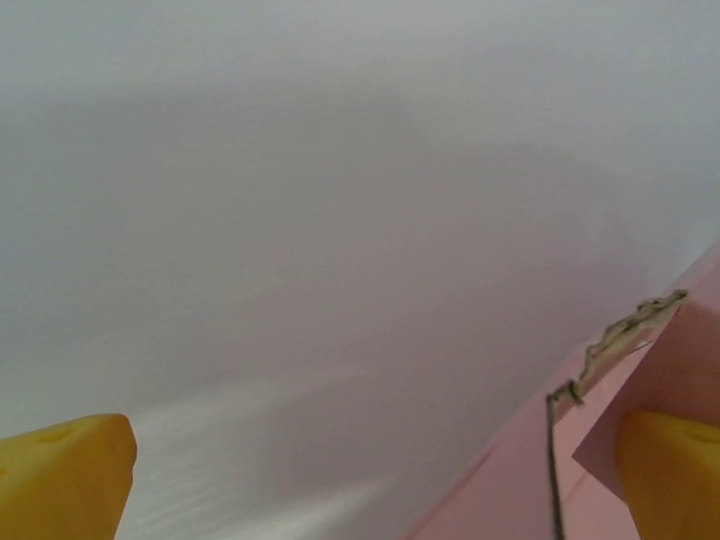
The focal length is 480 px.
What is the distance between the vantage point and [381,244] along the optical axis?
224mm

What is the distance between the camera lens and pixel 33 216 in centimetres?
17.1

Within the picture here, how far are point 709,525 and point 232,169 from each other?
0.188m

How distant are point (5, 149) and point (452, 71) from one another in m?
0.213

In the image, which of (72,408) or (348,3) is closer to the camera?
(72,408)

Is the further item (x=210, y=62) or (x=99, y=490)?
(x=210, y=62)

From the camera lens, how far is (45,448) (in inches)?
3.02

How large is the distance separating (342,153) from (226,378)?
114mm

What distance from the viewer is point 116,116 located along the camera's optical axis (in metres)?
0.190

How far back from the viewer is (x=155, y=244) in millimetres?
186

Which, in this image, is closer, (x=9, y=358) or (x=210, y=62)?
(x=9, y=358)

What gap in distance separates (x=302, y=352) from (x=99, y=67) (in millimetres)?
143

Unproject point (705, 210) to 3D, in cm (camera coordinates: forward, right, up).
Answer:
(32.3, 23.6, 4.0)

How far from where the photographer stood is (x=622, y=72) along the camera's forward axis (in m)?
0.322

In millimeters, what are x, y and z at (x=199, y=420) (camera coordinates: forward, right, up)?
(179, -60, -56)

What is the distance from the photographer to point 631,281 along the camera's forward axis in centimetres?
28.2

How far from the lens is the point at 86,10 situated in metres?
0.194
